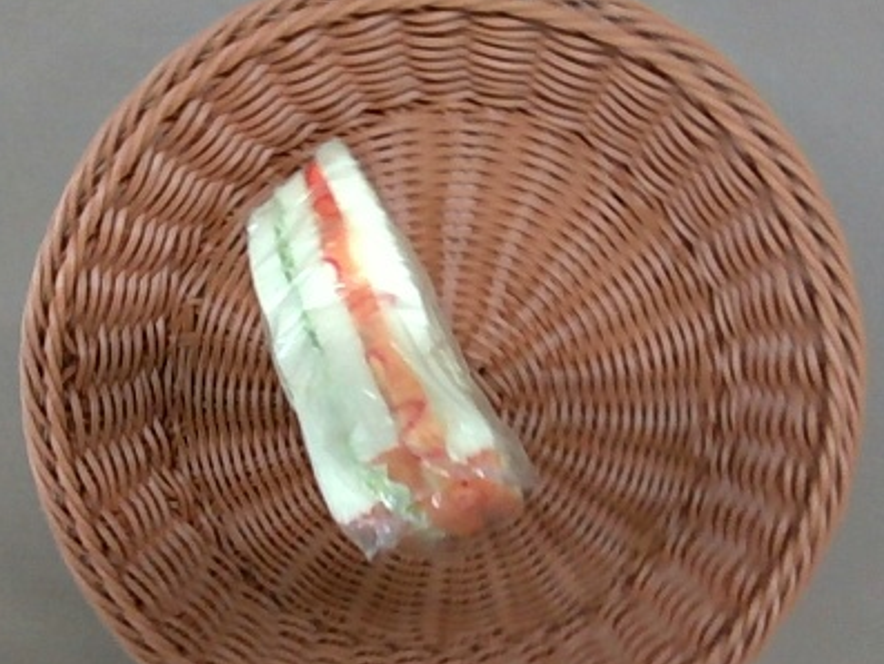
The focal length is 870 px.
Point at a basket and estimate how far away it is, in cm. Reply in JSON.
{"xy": [671, 219], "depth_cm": 32.5}
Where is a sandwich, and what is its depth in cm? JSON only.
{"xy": [370, 364], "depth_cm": 24.5}
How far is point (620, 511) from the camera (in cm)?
34.8
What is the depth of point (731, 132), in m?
0.277
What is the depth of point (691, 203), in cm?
31.3
